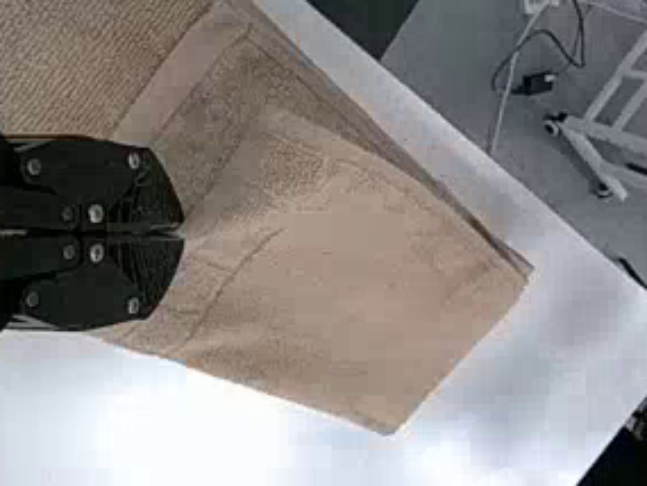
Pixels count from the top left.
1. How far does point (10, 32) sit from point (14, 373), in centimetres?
Roughly 17 centimetres.
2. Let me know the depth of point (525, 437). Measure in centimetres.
Roughly 54 centimetres.
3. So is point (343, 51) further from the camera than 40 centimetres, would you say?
No.
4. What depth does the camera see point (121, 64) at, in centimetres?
Roughly 22 centimetres.
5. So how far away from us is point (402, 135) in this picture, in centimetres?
Roughly 30 centimetres.
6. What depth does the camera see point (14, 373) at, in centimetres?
Roughly 27 centimetres.
